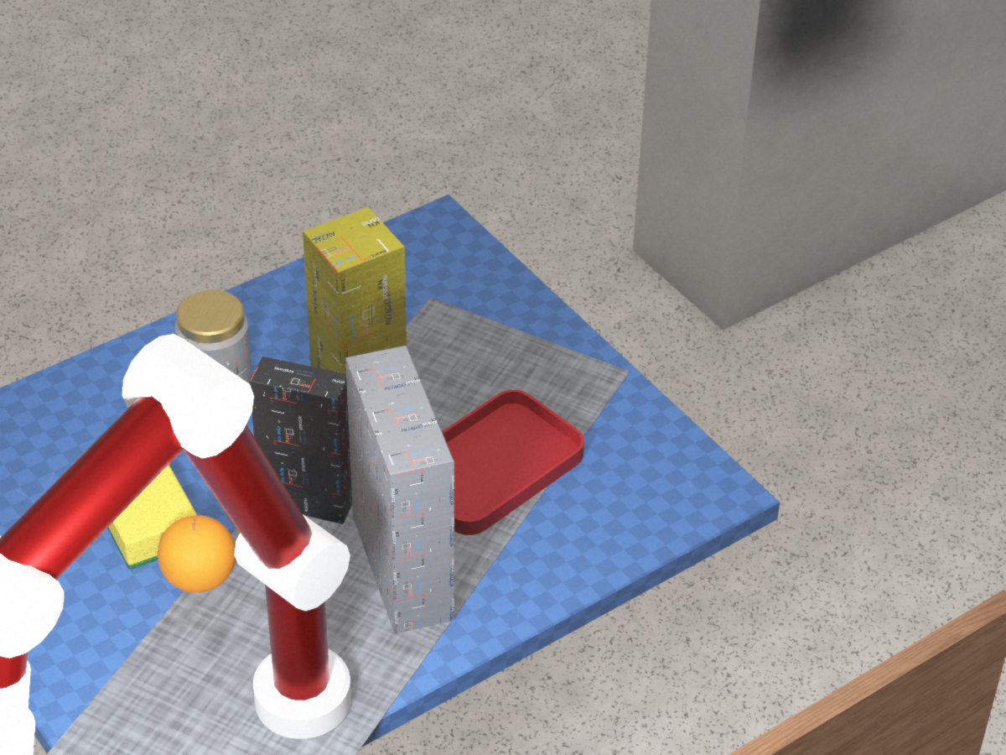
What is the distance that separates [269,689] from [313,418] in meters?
0.259

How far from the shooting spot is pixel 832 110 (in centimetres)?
332.4

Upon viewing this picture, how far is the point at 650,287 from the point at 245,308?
4.247ft

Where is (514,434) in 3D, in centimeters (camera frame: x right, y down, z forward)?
(1.1, 5.8, 224.9)

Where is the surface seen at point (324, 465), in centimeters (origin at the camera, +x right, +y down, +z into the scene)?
(-16.8, 8.3, 211.0)

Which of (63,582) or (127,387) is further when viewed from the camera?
(63,582)

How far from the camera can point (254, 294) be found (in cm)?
240.2

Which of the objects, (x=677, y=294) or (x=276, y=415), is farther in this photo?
(x=677, y=294)

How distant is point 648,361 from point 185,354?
6.143 feet

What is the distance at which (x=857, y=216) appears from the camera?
11.594ft

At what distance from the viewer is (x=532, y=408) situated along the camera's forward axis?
7.449 ft

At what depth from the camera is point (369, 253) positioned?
2.145m

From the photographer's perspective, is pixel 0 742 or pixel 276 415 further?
pixel 276 415

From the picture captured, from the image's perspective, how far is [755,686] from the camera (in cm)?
299.4

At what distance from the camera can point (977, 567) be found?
10.346ft

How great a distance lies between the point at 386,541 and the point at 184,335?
346 millimetres

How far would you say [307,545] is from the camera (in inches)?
72.11
